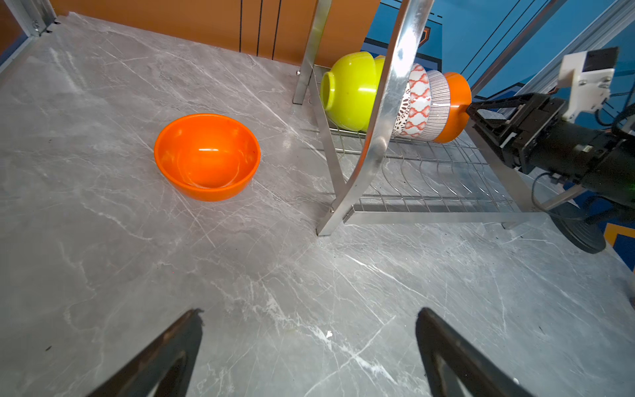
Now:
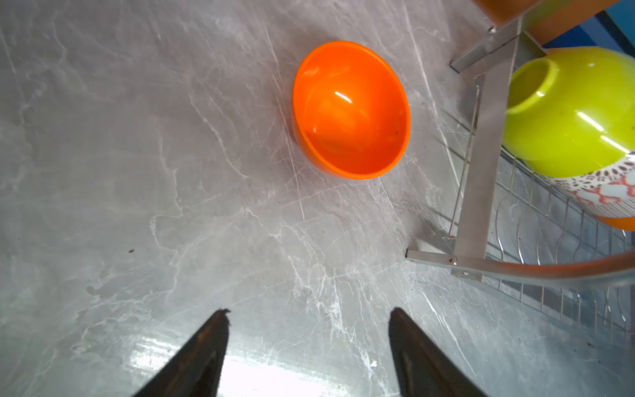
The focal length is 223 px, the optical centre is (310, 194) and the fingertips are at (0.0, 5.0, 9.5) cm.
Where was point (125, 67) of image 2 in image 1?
[16, 206]
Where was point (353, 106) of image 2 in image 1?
[218, 151]
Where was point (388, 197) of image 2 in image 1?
[283, 200]
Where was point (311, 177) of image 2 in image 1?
[210, 214]
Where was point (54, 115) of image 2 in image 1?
out of view
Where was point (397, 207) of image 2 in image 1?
[294, 204]
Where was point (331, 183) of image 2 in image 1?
[229, 211]
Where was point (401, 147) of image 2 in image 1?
[257, 156]
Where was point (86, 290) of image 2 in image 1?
out of view
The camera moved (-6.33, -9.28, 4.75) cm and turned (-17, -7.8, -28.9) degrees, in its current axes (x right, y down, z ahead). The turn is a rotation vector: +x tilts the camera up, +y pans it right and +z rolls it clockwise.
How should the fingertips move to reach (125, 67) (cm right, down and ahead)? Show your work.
Match in image 1: (16, 206)
Lens distortion: small, but non-square pixels can throw off triangulation
Depth by eye ≈ 18.3 cm
Right of the camera ≈ -15.3 cm
Down from the camera ≈ -9.8 cm
Offset = (right, down, depth) - fingertips = (-15.3, -9.8, 18.3) - (0.0, 5.0, 9.5) = (-15.3, -14.8, 8.8) cm
Would the fingertips close on that exact spot? no
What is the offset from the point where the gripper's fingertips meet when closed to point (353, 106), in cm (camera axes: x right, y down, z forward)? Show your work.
Match in image 1: (218, 151)
Lens distortion: small
With the camera's turn undone = (218, 151) rotated by (17, 7.8, 28.9) degrees = (293, 45)
Parallax in y = 45 - 106 = -61 px
Pixels from centre = 45 - 194 = -149 px
Depth = (focal length · move down - pixels from centre · move ahead) / parallax = (223 · (-9.28) - (-149) · 4.75) / (-61) = (-2069.44 - (-707.75)) / (-61) = -1361.69 / (-61) = 22.3 cm
Right of the camera ≈ 4.3 cm
Down from the camera ≈ -8.3 cm
Offset = (right, down, depth) - fingertips = (4.3, -8.3, 22.3) - (0.0, 5.0, 9.5) = (4.3, -13.3, 12.8) cm
Would the fingertips close on that exact spot? no
